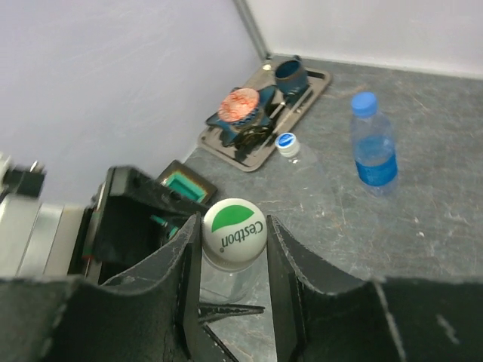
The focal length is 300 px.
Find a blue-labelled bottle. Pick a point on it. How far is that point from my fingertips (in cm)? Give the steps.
Where the fingertips would meet: pixel (236, 222), depth ≈ 14.9 cm
Blue-labelled bottle: pixel (371, 128), depth ≈ 41.6 cm
Ahead = object depth - fingertip depth = 41.6 - 14.9 = 26.7 cm
Right of the fingertips ≈ 18.8 cm
Down from the fingertips ≈ -9.6 cm
Distance = √(ahead² + right² + down²) = √(26.7² + 18.8² + (-9.6)²) = 34.0 cm
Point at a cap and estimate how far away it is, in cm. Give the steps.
Position in the image: (364, 102)
Edges: (351, 104), (377, 104)
Size in the image = 377 - 351 = 26 px
Actual size ≈ 3.3 cm
Depth = focal length · actual size / size in the image = 300 · 3.3 / 26 = 38.1 cm
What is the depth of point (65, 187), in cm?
72.2
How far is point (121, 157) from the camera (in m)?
0.80
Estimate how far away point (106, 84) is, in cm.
70.1
